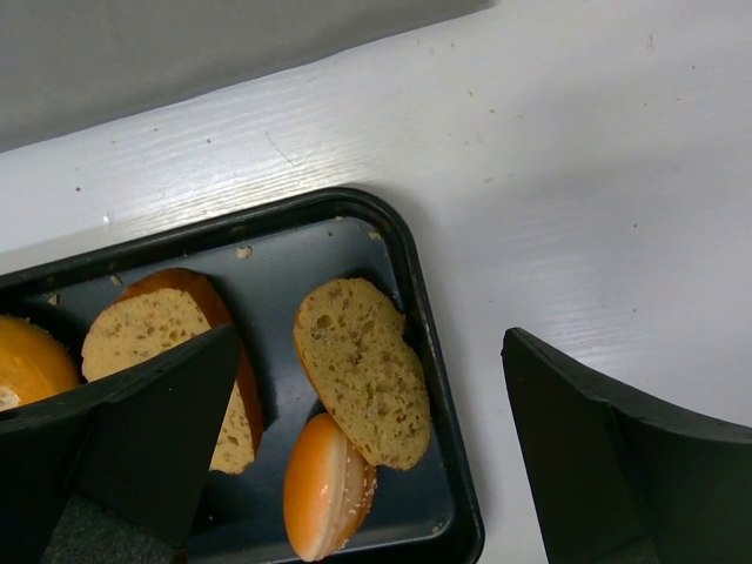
Moving straight along its axis, the tool tip reaches the level of the oval slice after 1.3 inches.
